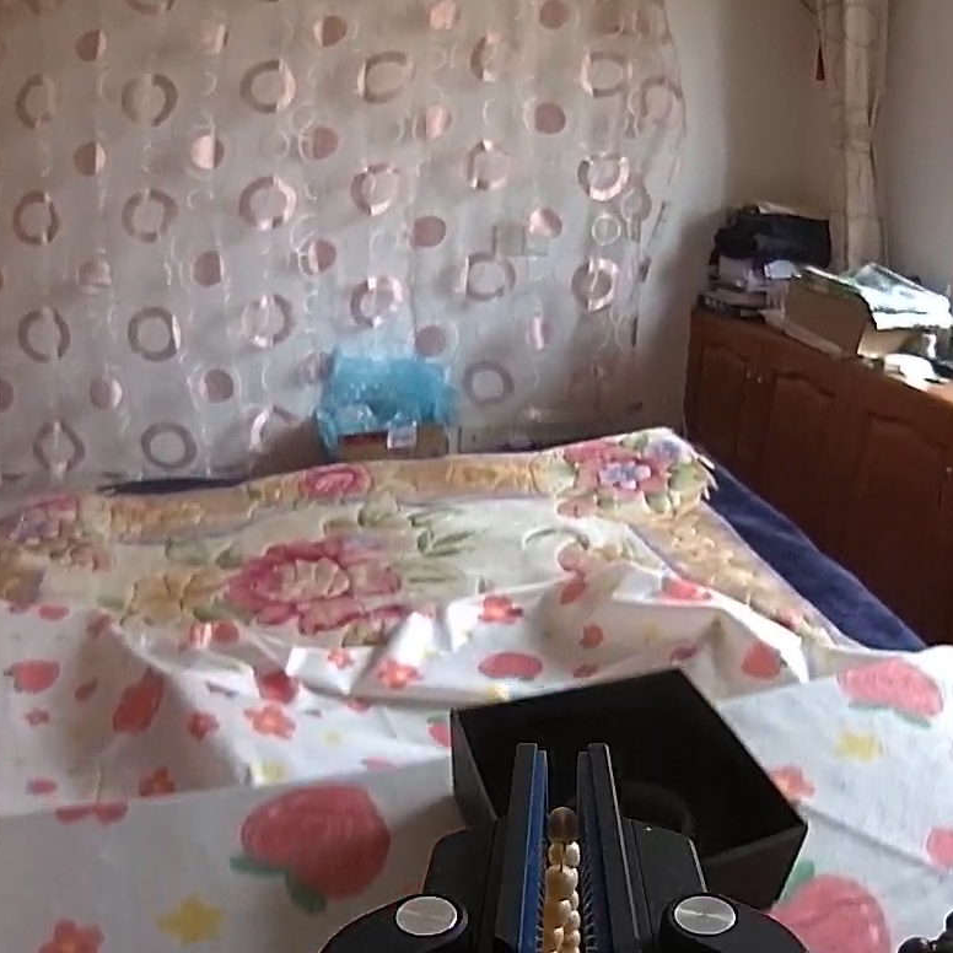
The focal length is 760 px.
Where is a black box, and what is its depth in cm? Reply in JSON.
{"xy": [689, 777], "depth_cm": 39.4}
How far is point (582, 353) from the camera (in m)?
2.224
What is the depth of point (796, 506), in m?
2.027
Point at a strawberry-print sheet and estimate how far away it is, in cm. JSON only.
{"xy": [935, 784], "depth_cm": 40.9}
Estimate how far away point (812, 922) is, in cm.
32.6
